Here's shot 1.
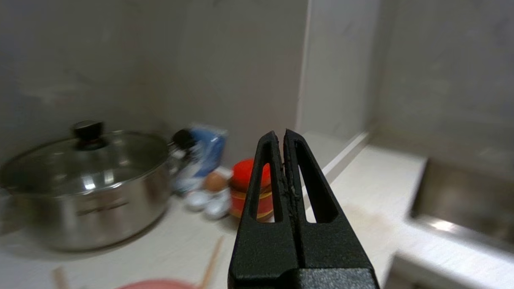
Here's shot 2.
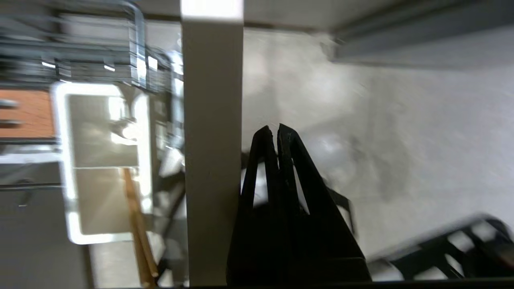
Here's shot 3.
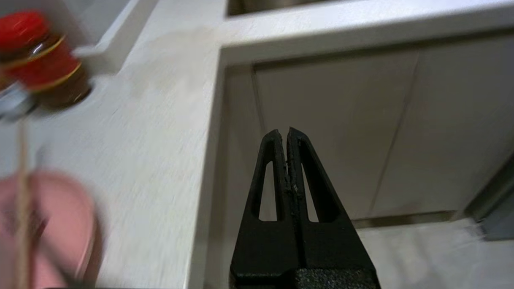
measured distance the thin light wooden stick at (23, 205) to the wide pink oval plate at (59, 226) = 5.3 cm
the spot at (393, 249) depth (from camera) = 102.8 cm
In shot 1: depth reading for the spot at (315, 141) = 51.8 cm
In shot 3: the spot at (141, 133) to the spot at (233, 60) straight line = 21.5 cm
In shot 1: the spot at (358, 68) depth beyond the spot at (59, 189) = 17.0 cm
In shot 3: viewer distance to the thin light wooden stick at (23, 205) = 26.8 cm
